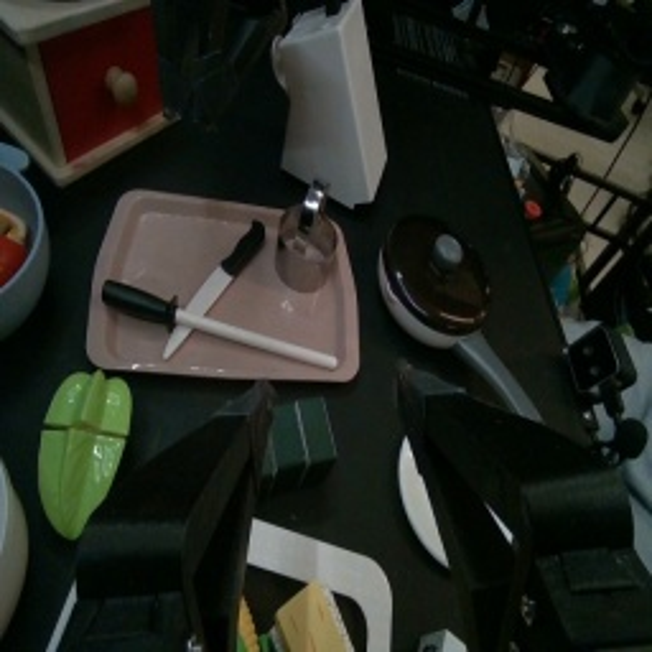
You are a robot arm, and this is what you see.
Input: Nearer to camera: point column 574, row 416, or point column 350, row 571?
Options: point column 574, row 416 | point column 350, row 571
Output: point column 350, row 571
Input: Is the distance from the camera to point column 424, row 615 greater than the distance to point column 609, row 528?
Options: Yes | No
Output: Yes
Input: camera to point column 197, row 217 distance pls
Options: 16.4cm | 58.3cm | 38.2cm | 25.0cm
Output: 38.2cm
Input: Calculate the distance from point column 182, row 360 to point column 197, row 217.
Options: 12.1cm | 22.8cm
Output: 12.1cm
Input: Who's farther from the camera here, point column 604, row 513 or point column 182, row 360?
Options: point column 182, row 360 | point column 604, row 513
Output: point column 182, row 360
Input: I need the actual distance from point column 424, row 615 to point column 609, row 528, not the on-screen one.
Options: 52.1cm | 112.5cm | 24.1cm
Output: 24.1cm
